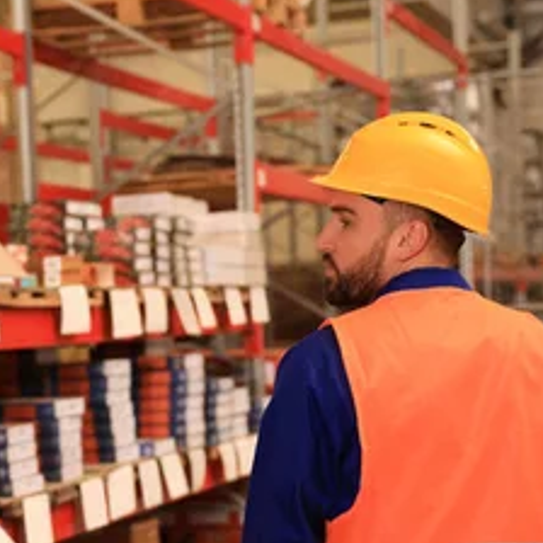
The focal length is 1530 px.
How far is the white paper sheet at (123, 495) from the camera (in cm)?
605.5
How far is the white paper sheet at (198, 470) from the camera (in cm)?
697.3
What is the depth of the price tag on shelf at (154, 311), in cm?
639.5
